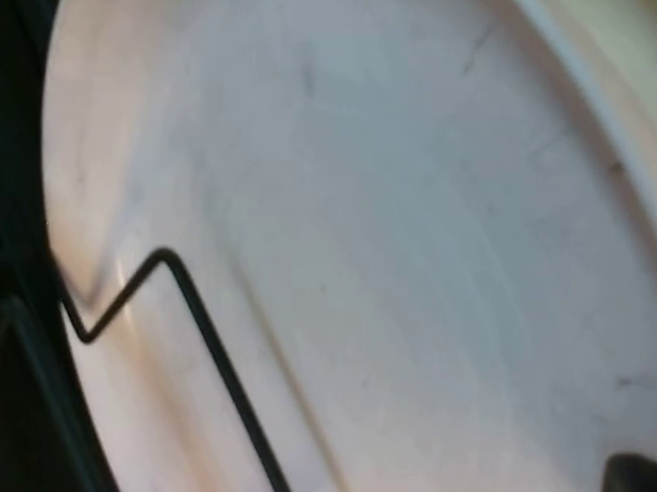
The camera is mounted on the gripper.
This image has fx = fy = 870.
Q: Answer this for the image: pixel (268, 436) closer to the camera than pixel (117, 434)?
A: yes
Q: What's the range from the camera to pixel (67, 177) in inches? Number only.
A: 8.9
Q: Tell me the distance from the viewpoint to pixel (133, 374). (Unit: inches) Number only.
A: 9.3
Q: Depth check: which is nearer the camera, pixel (32, 203) or pixel (106, 194)?
A: pixel (106, 194)
Q: Can you measure pixel (102, 135) to pixel (106, 194) in inches? Number only.
A: 0.6
Q: What's the camera depth reading for pixel (102, 135) in inches? Number only.
A: 8.6
